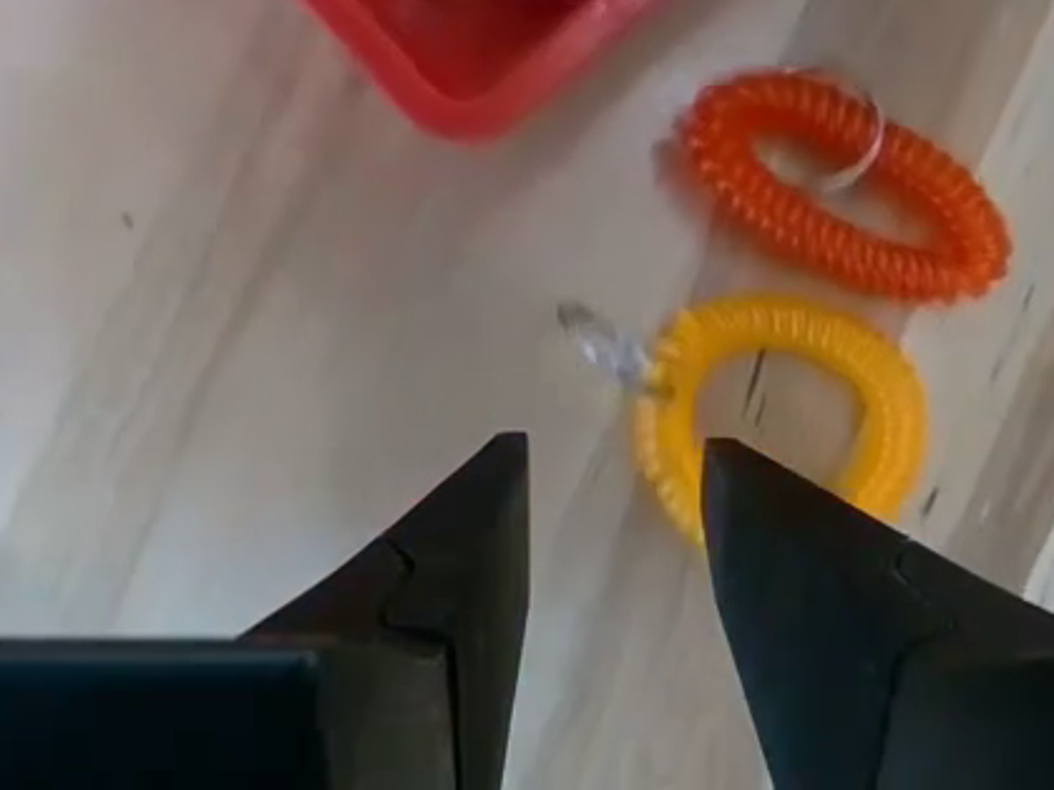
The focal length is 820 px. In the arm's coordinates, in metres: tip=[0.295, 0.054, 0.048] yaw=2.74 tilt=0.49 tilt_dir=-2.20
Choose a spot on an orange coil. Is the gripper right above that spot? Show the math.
Orange coil: at (841, 184)
Spot straight below the gripper: (573, 474)
Error right in the picture: about 0.048 m
Error up in the picture: about 0.052 m
Picture right, in the arm's axes = (cos(yaw), sin(yaw)) = (cos(2.74), sin(2.74)) = (-0.920, 0.391)
Picture up, in the arm's axes = (-sin(yaw), cos(yaw)) = (-0.391, -0.920)
Move = error right * picture right + error up * picture up = 0.048 * (-0.920, 0.391) + 0.052 * (-0.391, -0.920) = (-0.064, -0.029) m
Target = tip + move = (0.295, 0.054) + (-0.064, -0.029) = (0.231, 0.025) m
Distance to move = sqrt((-0.064)^2 + (-0.029)^2) = 0.070 m
Lined up (within 0.02 m)? 0.070 >= 0.02, so no
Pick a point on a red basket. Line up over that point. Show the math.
Red basket: at (461, 41)
Spot straight below the gripper: (573, 474)
Error right in the picture: about -0.021 m
Error up in the picture: about 0.074 m
Picture right, in the arm's axes = (cos(yaw), sin(yaw)) = (cos(2.74), sin(2.74)) = (-0.920, 0.391)
Picture up, in the arm's axes = (-sin(yaw), cos(yaw)) = (-0.391, -0.920)
Move = error right * picture right + error up * picture up = -0.021 * (-0.920, 0.391) + 0.074 * (-0.391, -0.920) = (-0.010, -0.076) m
Target = tip + move = (0.295, 0.054) + (-0.010, -0.076) = (0.285, -0.022) m
Distance to move = sqrt((-0.010)^2 + (-0.076)^2) = 0.077 m
Lined up before the move (within 0.02 m)? 0.077 >= 0.02, so no
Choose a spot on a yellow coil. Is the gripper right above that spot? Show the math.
Yellow coil: at (781, 406)
Spot straight below the gripper: (573, 474)
Error right in the picture: about 0.039 m
Error up in the picture: about 0.012 m
Picture right, in the arm's axes = (cos(yaw), sin(yaw)) = (cos(2.74), sin(2.74)) = (-0.920, 0.391)
Picture up, in the arm's axes = (-sin(yaw), cos(yaw)) = (-0.391, -0.920)
Move = error right * picture right + error up * picture up = 0.039 * (-0.920, 0.391) + 0.012 * (-0.391, -0.920) = (-0.041, 0.004) m
Target = tip + move = (0.295, 0.054) + (-0.041, 0.004) = (0.254, 0.058) m
Distance to move = sqrt((-0.041)^2 + 0.004^2) = 0.041 m
Lined up (within 0.02 m)? 0.041 >= 0.02, so no
